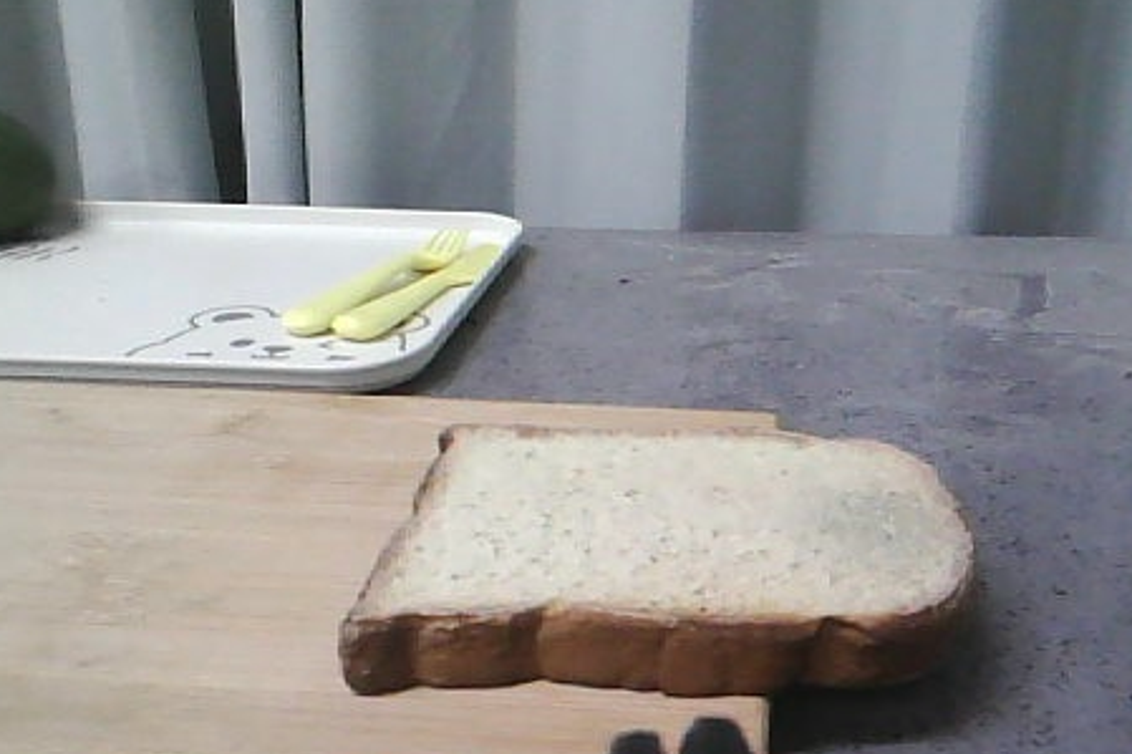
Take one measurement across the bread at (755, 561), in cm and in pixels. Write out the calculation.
Actual size ≈ 13.6 cm
Edges: (379, 559), (972, 563)
Apparent size = √((972 − 379)² + (563 − 559)²) = 593 px
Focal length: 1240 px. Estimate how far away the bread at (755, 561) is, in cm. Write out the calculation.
Distance from the camera = focal length × actual size ÷ apparent size = 1240 × 13.6 ÷ 593 = 28.4 cm
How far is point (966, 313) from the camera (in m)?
0.58
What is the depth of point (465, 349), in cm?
52.7
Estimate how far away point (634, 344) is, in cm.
53.7
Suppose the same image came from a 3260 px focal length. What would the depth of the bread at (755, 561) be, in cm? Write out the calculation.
Distance from the camera = focal length × actual size ÷ apparent size = 3260 × 13.6 ÷ 593 = 74.8 cm
